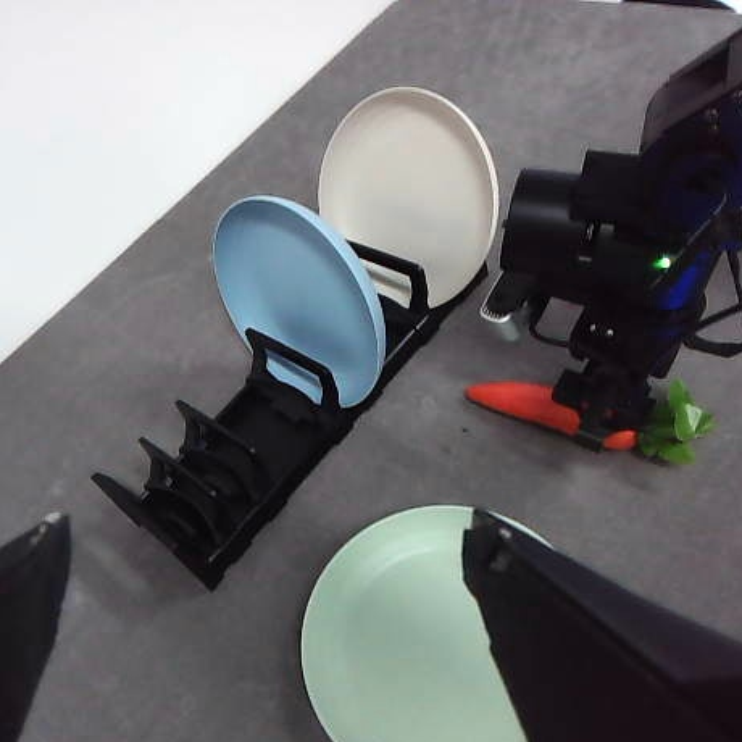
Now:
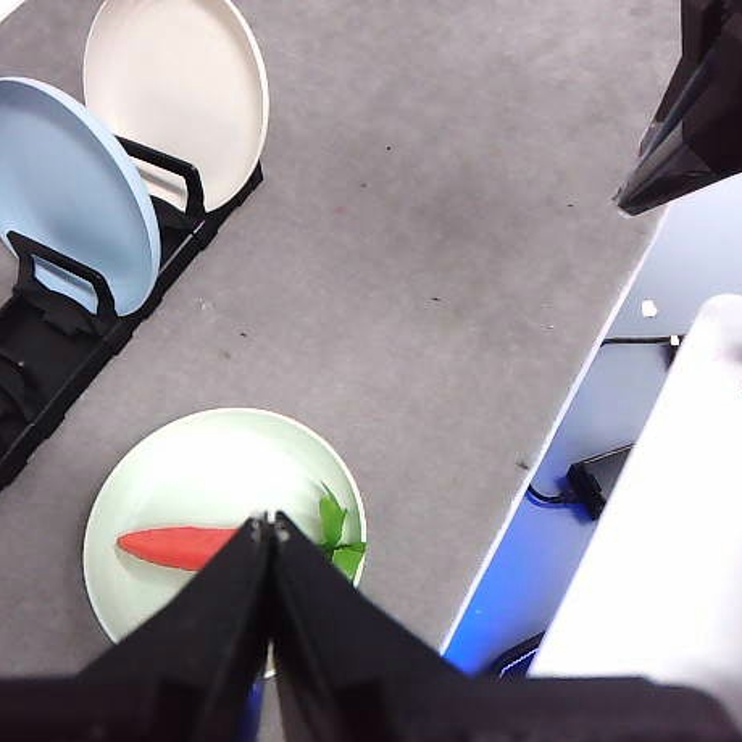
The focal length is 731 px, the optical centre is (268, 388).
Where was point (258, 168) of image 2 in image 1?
[484, 267]
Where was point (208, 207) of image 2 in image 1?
[432, 303]
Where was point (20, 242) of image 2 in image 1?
[255, 338]
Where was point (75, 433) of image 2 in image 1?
[295, 518]
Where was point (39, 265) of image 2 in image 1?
[271, 358]
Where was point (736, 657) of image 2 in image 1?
out of view
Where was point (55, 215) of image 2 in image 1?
[289, 314]
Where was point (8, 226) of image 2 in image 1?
[247, 324]
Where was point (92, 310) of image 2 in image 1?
[317, 401]
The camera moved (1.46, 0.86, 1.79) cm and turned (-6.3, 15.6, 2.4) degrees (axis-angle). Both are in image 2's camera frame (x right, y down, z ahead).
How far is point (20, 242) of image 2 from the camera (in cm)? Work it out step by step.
Match in image 1: (255, 338)
Lens distortion: small
Without the rotation = (255, 338) rotated by (6.3, -15.6, -2.4) degrees = (44, 257)
Parallax in x = 44 − 20 = 24 px
Pixels from centre = 44 − 268 = -224 px
Depth = (focal length × move right − pixels from centre × move ahead) / parallax = (731 × 1.46 − (-224) × 1.79) / 24 = (1067.26 − (-400.96)) / 24 = 1468.22 / 24 = 61.2 cm
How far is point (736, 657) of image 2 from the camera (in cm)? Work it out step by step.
Match in image 1: out of view, so can't triangulate
Depth ≈ 45.4 cm
